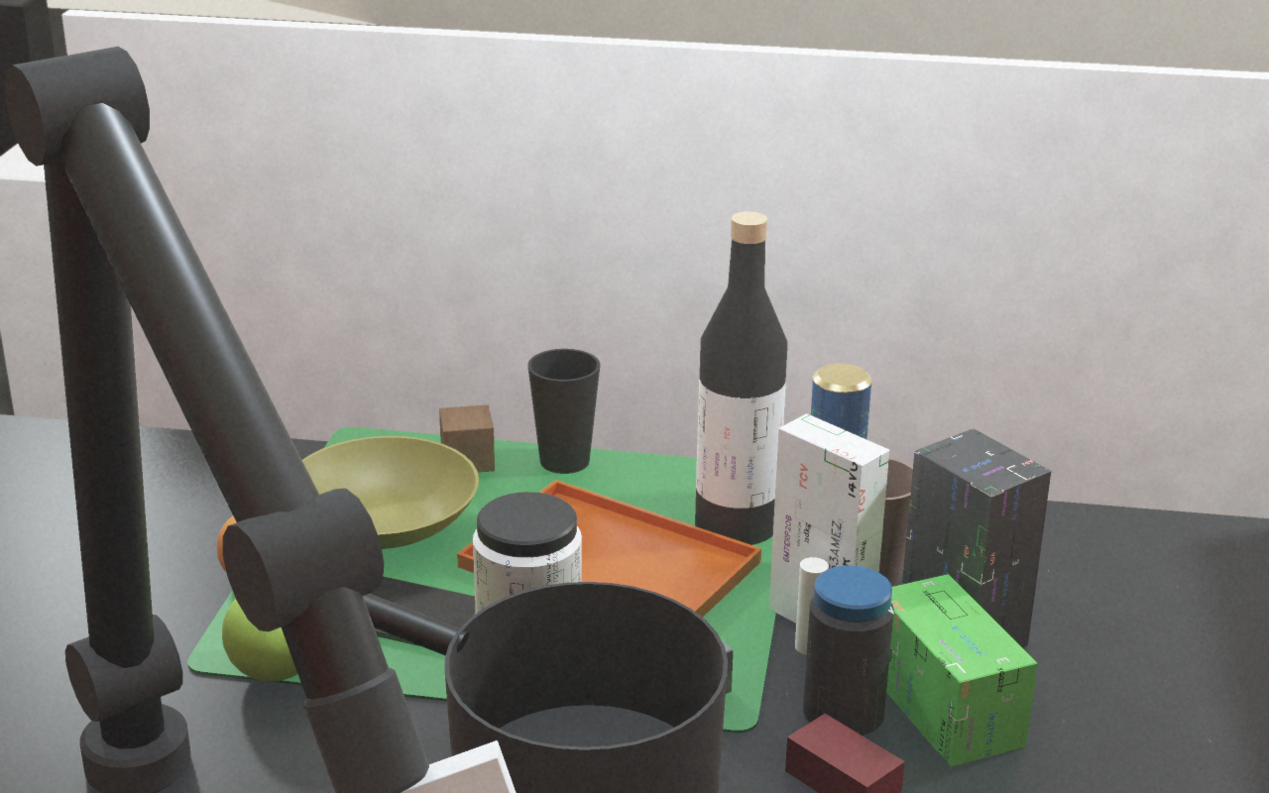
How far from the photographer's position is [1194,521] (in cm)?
168.7

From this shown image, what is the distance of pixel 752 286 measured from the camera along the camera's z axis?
5.064 ft

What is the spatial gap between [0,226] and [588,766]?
8.424 feet

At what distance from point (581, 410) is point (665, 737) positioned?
21.59 inches

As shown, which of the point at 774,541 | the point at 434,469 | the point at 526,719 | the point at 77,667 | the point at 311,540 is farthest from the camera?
the point at 434,469

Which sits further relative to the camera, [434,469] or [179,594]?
[434,469]

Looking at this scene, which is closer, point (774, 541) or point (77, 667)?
point (77, 667)

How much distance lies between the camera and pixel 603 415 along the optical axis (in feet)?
6.899

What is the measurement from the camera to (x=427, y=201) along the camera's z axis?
6.597 ft

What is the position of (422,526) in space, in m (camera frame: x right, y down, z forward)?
(-0.184, 0.113, 1.580)

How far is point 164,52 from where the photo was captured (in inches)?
77.75

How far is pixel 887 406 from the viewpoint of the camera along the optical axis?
2.045 m

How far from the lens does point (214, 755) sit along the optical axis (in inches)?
54.04

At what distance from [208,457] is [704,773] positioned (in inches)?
18.30

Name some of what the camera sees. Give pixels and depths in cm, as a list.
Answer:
- box (979, 524): 141.8 cm
- pot (582, 687): 141.4 cm

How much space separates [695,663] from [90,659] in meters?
0.434

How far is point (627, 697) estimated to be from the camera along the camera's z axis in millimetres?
1413

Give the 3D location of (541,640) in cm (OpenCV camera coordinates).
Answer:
(-7.1, 18.6, 138.7)
